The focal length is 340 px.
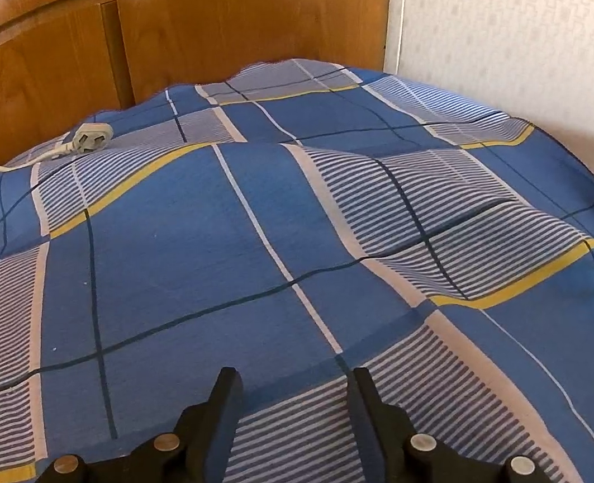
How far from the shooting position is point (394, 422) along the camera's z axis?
7.7 cm

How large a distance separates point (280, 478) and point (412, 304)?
0.088m

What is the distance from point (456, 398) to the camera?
105mm

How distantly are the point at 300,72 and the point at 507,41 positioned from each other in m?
0.264

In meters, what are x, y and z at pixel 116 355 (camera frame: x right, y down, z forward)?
(-0.079, 0.048, 0.129)

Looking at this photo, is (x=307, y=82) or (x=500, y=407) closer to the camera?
(x=500, y=407)

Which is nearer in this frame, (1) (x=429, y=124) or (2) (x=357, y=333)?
(2) (x=357, y=333)

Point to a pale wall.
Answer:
(553, 35)

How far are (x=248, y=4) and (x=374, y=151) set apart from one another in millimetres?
280

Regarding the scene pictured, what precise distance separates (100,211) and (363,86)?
1.026 ft

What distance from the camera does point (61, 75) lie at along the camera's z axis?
30.1cm

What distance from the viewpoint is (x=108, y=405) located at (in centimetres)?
11.1

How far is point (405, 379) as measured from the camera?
11.9 centimetres

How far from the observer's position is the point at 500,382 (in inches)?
3.88

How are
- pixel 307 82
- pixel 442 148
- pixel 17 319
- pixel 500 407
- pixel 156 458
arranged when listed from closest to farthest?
pixel 156 458 < pixel 500 407 < pixel 17 319 < pixel 442 148 < pixel 307 82

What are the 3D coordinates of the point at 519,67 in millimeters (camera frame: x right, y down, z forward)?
(258, -214, 305)

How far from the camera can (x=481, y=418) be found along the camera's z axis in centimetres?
9.4

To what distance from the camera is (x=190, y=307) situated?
0.150 meters
